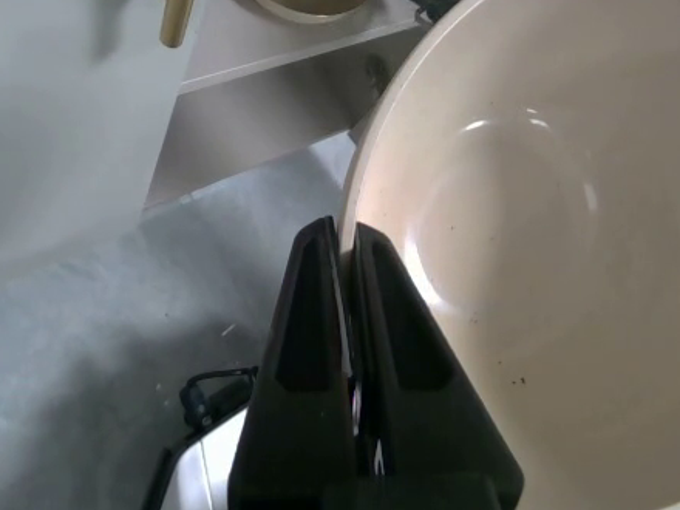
Question: depth of the surface at [234, 326]
Answer in centimetres. Answer in JSON.
Answer: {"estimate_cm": 76.3}

Question: Based on this photo, what's the distance between the surface at [217, 269] and the surface at [611, 274] (centimetres)? Answer in JSON.
Answer: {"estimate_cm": 64.8}

Question: how far away is the surface at [158, 353] from the camera in this shot
Answer in centimetres. Answer in JSON.
Answer: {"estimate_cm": 69.8}

Question: How far back from the lens is the surface at [350, 118] (centimetres)? Answer in JSON.
Answer: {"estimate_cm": 80.6}

